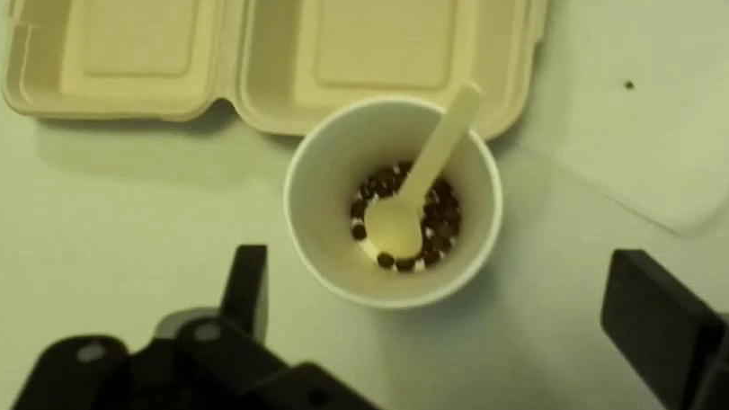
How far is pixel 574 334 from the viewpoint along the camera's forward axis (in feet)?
1.195

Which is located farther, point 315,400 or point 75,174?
point 75,174

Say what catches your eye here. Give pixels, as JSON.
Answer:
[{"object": "pale cream plastic spoon", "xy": [437, 152]}]

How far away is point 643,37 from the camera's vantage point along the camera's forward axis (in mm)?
373

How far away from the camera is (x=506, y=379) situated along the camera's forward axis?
14.43 inches

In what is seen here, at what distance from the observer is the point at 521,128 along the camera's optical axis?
0.377 meters

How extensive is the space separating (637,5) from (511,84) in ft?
0.316

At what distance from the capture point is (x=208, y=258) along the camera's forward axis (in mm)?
394

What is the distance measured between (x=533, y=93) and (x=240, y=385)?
317mm

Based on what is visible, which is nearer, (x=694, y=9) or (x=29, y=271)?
(x=694, y=9)

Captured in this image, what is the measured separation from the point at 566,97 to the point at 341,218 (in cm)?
14.2

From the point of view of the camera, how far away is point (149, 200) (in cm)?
40.2

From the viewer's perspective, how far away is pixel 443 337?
0.373 meters

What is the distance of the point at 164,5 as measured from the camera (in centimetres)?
40.5

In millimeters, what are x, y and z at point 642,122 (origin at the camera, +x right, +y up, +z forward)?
(148, 44, 369)

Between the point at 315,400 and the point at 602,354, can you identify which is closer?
the point at 315,400

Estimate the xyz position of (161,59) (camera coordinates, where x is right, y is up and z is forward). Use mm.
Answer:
(-127, 91, 402)

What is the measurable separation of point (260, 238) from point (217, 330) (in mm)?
278
